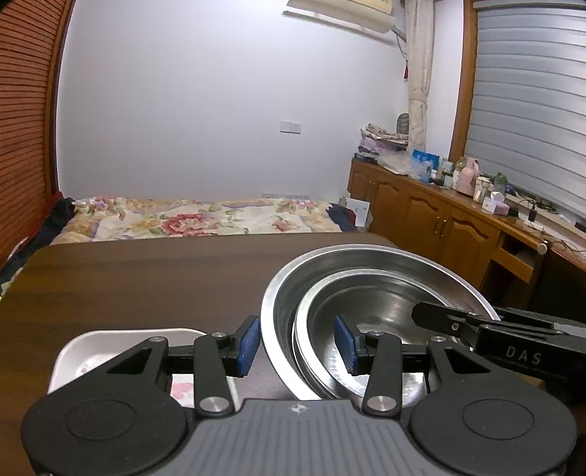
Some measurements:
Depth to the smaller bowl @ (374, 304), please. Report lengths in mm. ~213 mm
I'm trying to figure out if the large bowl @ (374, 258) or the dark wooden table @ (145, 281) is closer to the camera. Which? the large bowl
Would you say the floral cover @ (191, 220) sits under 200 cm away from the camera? yes
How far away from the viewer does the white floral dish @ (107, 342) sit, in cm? ~20.0 cm
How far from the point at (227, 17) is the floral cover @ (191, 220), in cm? ~166.3 cm
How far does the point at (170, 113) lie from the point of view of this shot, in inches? ~72.6 in
